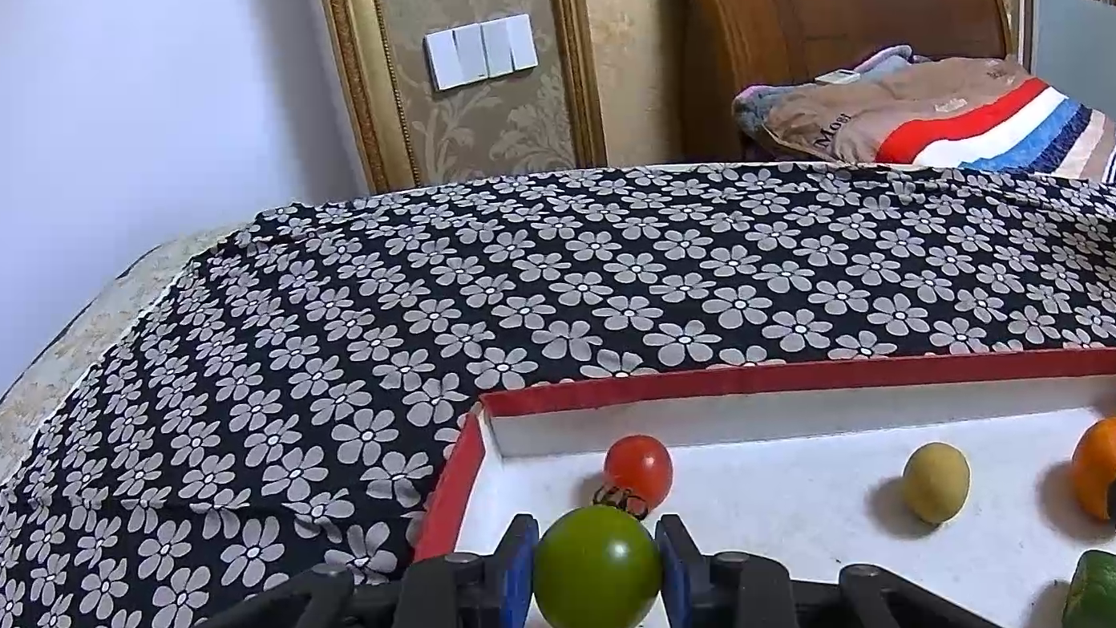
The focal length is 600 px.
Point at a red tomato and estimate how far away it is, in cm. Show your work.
Position in the image: (640, 465)
Edges: (612, 446), (671, 484)
Size in pixels = sqrt((671 - 612)^2 + (484 - 446)^2) = 70 px
Real size: about 2.6 cm
Distance from the camera = focal length * real size / size in pixels = 600 * 2.6 / 70 = 22.3 cm
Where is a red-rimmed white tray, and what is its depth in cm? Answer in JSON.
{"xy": [786, 458], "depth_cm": 23.0}
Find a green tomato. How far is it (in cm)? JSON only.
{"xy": [595, 577], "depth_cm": 12.8}
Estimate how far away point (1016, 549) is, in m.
0.18
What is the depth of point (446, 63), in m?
0.77
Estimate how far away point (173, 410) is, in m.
0.32
